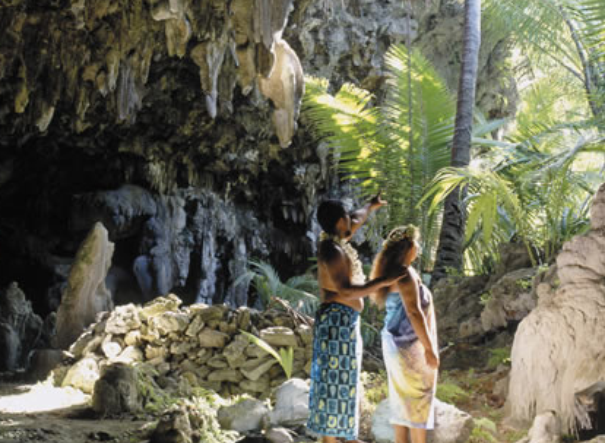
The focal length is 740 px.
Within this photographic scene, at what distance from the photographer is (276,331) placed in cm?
877

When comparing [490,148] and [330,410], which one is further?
[490,148]

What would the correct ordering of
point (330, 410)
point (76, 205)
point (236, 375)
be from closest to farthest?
point (330, 410), point (236, 375), point (76, 205)

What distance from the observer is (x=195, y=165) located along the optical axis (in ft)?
57.4

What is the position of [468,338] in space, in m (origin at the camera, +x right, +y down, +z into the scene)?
(1.93, 1.35, 8.89)

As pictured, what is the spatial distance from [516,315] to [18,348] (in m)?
8.54

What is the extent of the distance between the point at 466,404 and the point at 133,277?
456 inches

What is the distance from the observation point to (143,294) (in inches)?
674

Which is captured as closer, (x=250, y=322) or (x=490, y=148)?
(x=250, y=322)

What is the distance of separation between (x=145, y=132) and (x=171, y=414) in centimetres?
1062

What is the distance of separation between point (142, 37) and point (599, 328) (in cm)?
760

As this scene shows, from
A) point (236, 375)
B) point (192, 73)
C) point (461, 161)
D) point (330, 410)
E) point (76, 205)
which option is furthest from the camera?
point (76, 205)

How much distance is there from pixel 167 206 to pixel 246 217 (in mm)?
2179

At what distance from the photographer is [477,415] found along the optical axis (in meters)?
6.83

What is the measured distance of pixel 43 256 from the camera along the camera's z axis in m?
17.6

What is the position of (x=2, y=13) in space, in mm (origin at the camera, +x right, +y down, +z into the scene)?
(-4403, -3038, 10482)

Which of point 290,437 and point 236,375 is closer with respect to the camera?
point 290,437

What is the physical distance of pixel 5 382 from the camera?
10444mm

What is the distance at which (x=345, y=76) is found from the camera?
52.7 feet

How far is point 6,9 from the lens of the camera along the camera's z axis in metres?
10.4

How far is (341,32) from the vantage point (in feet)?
50.6

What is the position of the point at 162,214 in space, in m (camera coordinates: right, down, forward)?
(-3.37, -0.18, 17.75)

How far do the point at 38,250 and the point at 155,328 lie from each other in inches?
369
